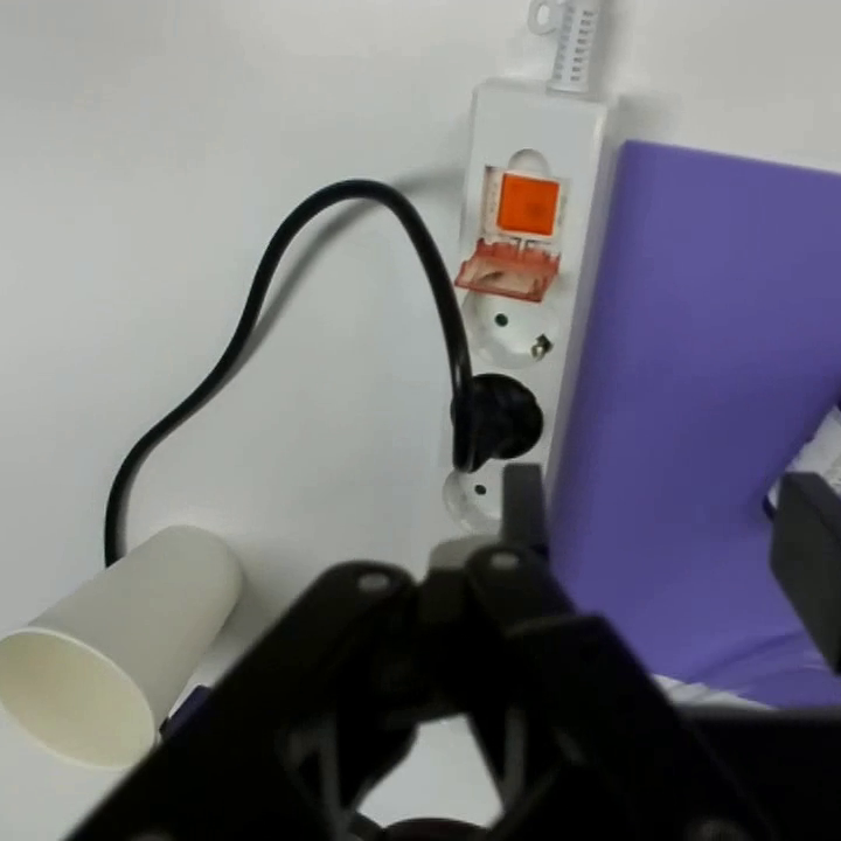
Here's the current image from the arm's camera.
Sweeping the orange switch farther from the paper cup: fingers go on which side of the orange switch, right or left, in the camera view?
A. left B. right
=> A
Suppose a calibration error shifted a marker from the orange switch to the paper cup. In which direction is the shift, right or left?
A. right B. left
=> B
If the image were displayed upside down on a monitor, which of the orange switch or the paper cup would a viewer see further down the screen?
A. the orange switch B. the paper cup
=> A
